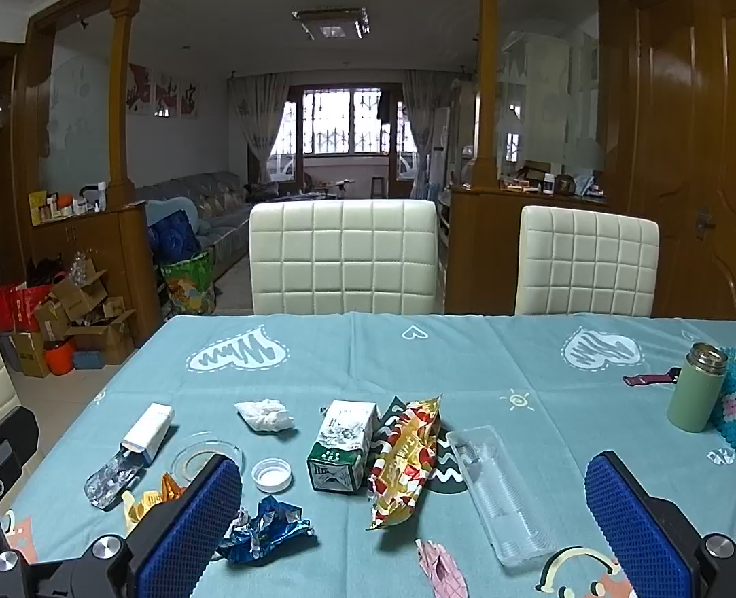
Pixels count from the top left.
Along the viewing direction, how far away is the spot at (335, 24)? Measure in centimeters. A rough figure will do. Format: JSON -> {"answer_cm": 346}
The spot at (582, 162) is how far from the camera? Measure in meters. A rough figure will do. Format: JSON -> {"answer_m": 2.21}
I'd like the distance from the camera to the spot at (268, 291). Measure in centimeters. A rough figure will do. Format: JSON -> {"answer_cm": 88}
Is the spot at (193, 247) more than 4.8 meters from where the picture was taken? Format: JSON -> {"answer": false}
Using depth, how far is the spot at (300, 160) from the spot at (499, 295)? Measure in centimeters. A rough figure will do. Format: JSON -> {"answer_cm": 405}
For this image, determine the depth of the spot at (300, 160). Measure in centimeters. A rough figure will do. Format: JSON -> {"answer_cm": 537}
